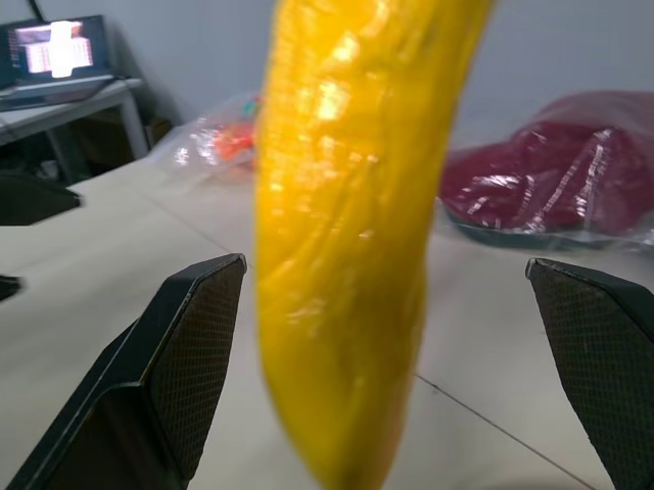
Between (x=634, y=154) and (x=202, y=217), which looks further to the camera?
(x=202, y=217)

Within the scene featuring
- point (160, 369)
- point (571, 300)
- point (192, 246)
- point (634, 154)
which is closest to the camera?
point (160, 369)

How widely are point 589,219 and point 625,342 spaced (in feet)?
1.076

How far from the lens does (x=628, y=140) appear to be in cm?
33.0

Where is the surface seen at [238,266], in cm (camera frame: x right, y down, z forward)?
(-1.7, 0.5, 8.4)

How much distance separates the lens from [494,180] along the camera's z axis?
0.394m

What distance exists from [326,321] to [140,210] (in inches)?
21.54

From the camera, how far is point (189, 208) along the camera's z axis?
53.8 centimetres

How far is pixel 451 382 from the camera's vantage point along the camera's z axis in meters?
0.272

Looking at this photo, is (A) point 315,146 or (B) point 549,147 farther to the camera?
(B) point 549,147

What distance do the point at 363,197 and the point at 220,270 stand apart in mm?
32

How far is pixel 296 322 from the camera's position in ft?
0.255

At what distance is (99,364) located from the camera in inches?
2.38

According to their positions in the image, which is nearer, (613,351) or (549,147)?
(613,351)

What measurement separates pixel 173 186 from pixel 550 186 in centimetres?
48.7

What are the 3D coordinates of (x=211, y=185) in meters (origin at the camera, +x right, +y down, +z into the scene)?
(-0.158, -0.085, 0.576)

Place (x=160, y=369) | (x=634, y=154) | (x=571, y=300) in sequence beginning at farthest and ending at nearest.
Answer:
1. (x=634, y=154)
2. (x=571, y=300)
3. (x=160, y=369)

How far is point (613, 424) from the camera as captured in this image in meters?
0.070

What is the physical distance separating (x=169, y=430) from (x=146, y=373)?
0.039ft

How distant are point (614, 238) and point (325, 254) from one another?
0.353 meters

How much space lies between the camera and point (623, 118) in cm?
34.2

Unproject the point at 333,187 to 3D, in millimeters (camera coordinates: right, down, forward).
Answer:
(2, -10, 73)

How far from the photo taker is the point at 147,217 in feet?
1.769
